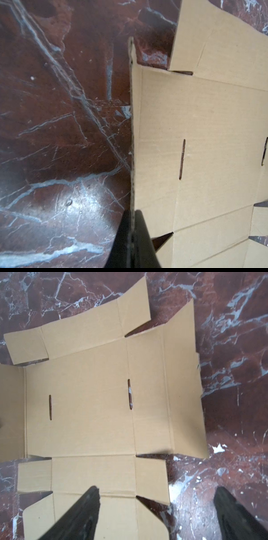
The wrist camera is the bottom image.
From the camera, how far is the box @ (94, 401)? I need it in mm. 235
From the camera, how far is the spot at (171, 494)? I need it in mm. 179
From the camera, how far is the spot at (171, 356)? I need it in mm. 177
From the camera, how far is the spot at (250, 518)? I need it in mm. 60
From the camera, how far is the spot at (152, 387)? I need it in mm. 196
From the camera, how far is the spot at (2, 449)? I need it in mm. 274
